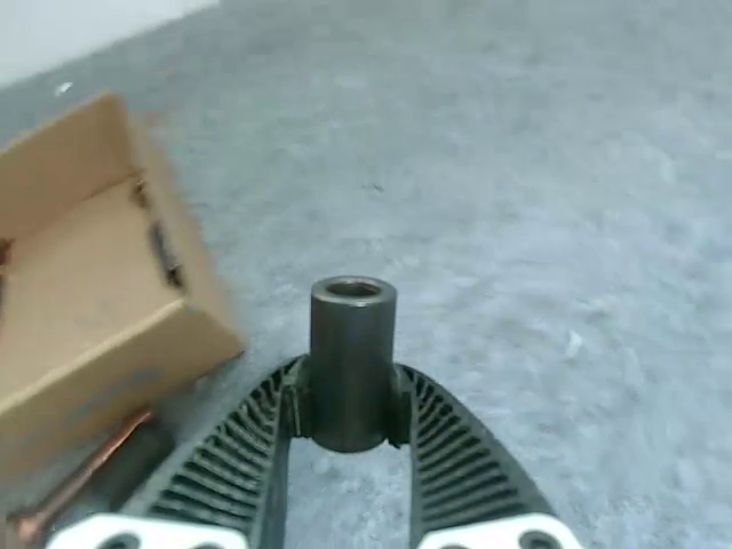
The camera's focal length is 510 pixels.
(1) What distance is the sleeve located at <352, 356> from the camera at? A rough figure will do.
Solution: approx. 11 centimeters
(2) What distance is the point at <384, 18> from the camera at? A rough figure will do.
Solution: approx. 32 centimeters
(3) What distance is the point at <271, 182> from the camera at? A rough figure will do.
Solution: approx. 29 centimeters
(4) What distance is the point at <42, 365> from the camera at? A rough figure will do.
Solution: approx. 26 centimeters
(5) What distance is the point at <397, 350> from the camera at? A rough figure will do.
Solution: approx. 22 centimeters
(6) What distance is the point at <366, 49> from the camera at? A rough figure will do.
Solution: approx. 31 centimeters
